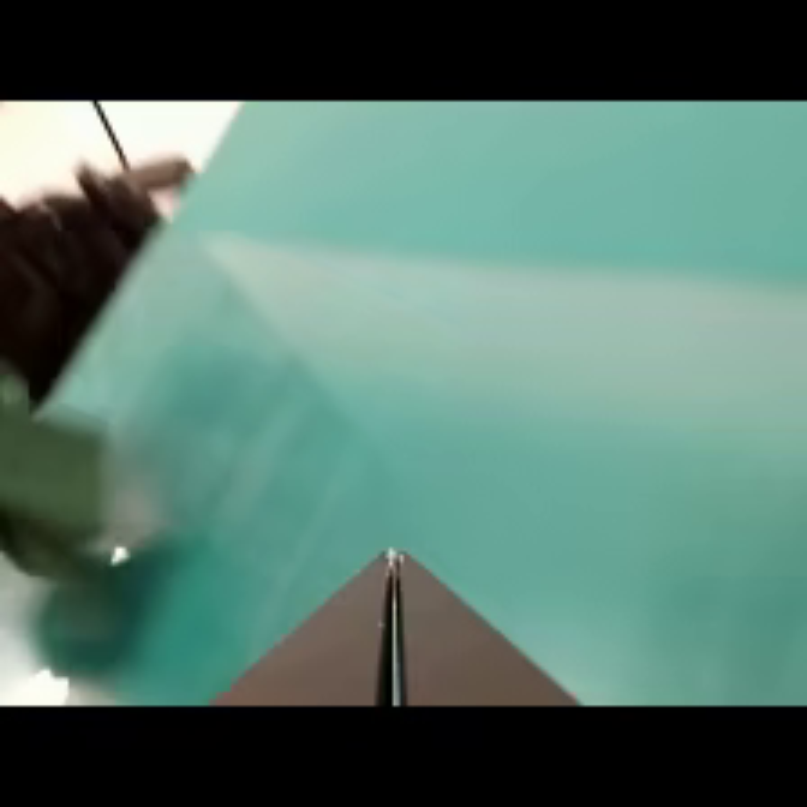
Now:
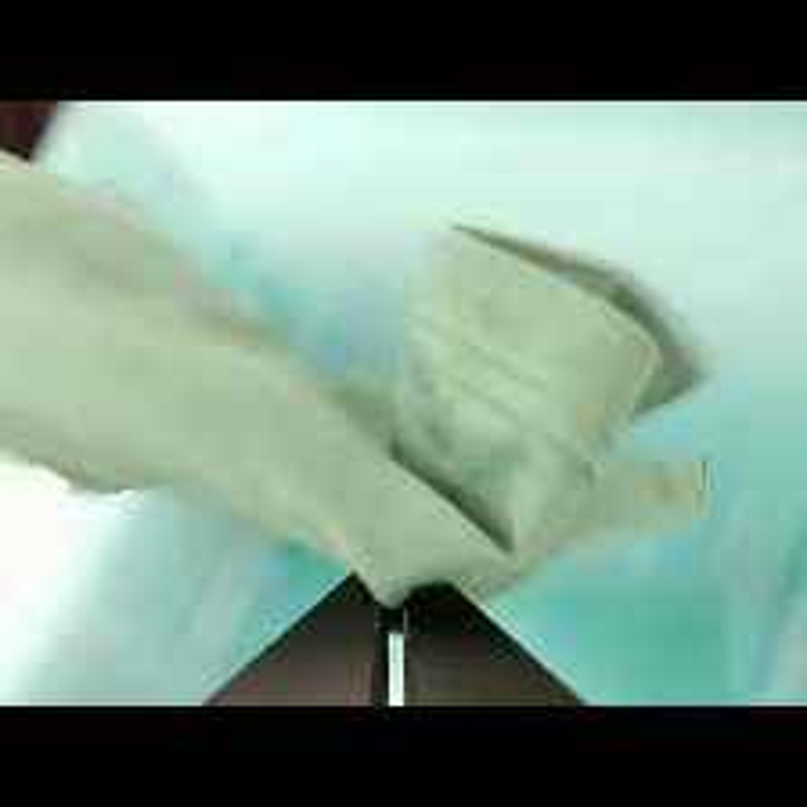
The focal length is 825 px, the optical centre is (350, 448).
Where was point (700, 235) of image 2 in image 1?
[767, 375]
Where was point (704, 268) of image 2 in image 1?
[773, 408]
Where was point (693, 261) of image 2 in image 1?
[761, 401]
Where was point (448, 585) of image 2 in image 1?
on the gripper
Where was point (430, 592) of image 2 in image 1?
on the gripper
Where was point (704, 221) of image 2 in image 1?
[771, 360]
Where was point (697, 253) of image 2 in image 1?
[764, 393]
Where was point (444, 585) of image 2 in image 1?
on the gripper
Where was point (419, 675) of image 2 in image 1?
on the gripper
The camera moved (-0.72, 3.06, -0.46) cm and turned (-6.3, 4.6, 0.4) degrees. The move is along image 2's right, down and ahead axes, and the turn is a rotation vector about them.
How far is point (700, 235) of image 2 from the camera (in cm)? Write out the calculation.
Match in image 1: (767, 375)
Lens distortion: small
Corrected for the turn = (767, 375) rotated by (6.3, -4.6, -0.4) degrees = (692, 284)
Disparity in y = 284 − 235 = 49 px
Pixels from centre = 284 − 448 = -164 px
Depth = (focal length × move down − pixels from centre × move ahead) ÷ disparity = (825 × 3.06 − (-164) × (-0.46)) ÷ 49 = (2524.5 − 75.44) ÷ 49 = 2449.06 ÷ 49 = 50.0 cm
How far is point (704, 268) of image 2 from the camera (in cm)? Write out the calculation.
Match in image 1: (773, 408)
Lens distortion: small
Corrected for the turn = (773, 408) rotated by (6.3, -4.6, -0.4) degrees = (696, 317)
Disparity in y = 317 − 268 = 49 px
Pixels from centre = 317 − 448 = -131 px
Depth = (focal length × move down − pixels from centre × move ahead) ÷ disparity = (825 × 3.06 − (-131) × (-0.46)) ÷ 49 = (2524.5 − 60.26) ÷ 49 = 2464.24 ÷ 49 = 50.3 cm
